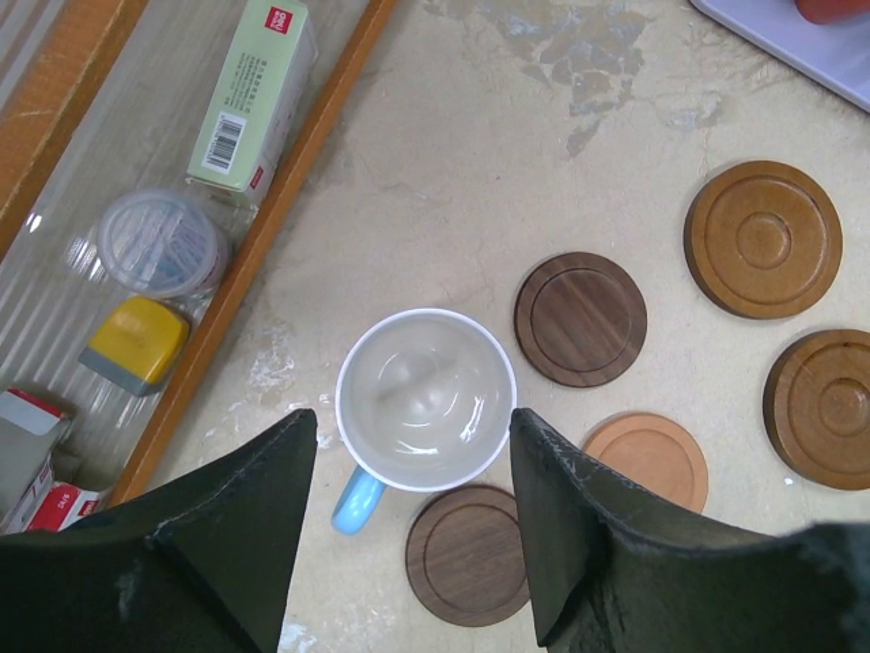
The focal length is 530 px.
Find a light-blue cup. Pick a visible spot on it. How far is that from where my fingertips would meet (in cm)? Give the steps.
Where the fingertips would meet: at (412, 420), depth ≈ 14.8 cm
Light-blue cup: at (426, 399), depth ≈ 33.5 cm
Forward = object depth - fingertip depth = 33.5 - 14.8 = 18.7 cm
Right of the fingertips ≈ -0.2 cm
Down from the fingertips ≈ 1.8 cm
Straight-line distance = √(forward² + right² + down²) = √(18.7² + (-0.2)² + 1.8²) = 18.8 cm
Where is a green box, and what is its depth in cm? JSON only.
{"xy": [252, 95], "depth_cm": 29.1}
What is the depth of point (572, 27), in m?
0.368
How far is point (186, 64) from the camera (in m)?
0.348
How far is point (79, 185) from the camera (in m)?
0.338
